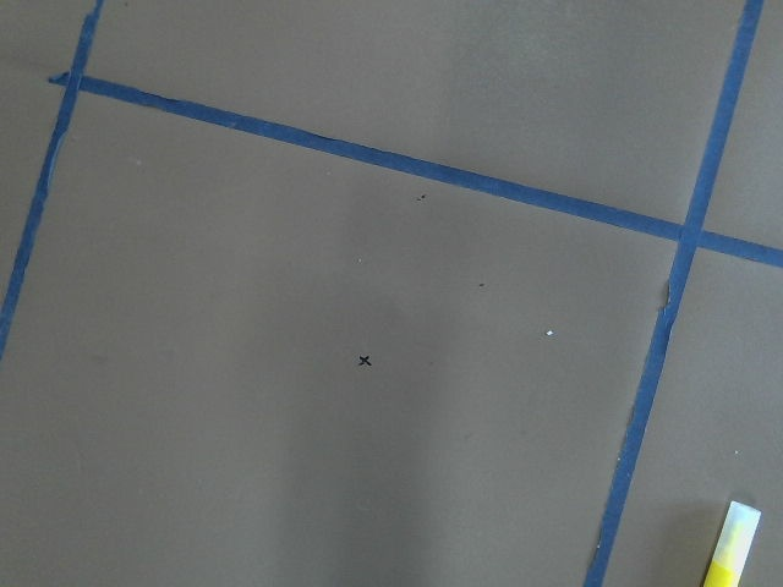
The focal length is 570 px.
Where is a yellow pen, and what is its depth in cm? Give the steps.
Position in the image: (732, 549)
Opposite edges: (717, 543), (748, 553)
Span in pixels = sqrt((748 - 717)^2 + (553 - 543)^2) = 33 px
True span ≈ 1.9 cm
Distance from the camera = focal length * true span / span in pixels = 570 * 1.9 / 33 = 32.8 cm
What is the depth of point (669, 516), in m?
0.330
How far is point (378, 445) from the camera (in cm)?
34.8
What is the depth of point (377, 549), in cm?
34.6
